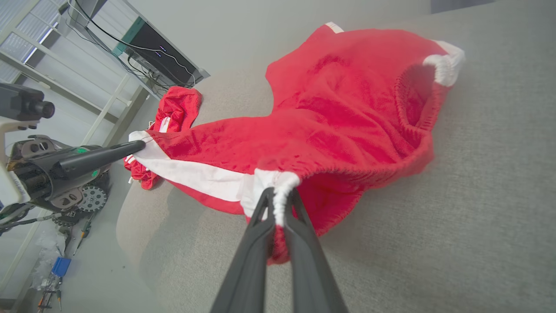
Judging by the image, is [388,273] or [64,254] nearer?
[388,273]

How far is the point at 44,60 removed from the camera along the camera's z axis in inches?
60.34

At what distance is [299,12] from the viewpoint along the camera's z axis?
1.921ft

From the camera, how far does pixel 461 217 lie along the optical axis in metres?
0.143

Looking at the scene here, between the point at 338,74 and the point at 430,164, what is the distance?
0.418ft

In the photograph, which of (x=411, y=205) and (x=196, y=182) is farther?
(x=196, y=182)

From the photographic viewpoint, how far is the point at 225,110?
1.306 feet

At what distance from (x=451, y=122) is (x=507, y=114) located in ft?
0.121

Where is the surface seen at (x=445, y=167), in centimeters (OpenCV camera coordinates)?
(13.0, 0.9, 16.3)

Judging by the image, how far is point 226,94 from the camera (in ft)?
1.443

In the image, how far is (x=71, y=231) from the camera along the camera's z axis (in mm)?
1480

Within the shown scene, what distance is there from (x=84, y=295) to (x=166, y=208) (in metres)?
1.359

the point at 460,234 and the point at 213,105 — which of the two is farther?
the point at 213,105

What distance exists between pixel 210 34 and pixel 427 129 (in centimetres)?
85.5

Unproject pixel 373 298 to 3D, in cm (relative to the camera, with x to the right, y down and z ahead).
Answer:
(6.8, 10.0, 14.8)

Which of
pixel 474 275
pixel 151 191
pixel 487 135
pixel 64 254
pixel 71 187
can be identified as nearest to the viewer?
pixel 474 275

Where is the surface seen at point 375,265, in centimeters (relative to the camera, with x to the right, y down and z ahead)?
(7.3, 8.1, 15.6)

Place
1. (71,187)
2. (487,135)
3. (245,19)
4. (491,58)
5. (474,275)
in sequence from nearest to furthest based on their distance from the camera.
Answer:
(474,275), (487,135), (491,58), (71,187), (245,19)

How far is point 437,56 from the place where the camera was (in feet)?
0.547

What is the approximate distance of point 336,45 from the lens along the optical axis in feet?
0.826

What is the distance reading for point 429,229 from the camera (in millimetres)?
149

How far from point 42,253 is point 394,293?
2.228 meters

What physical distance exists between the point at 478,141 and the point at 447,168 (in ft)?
0.103
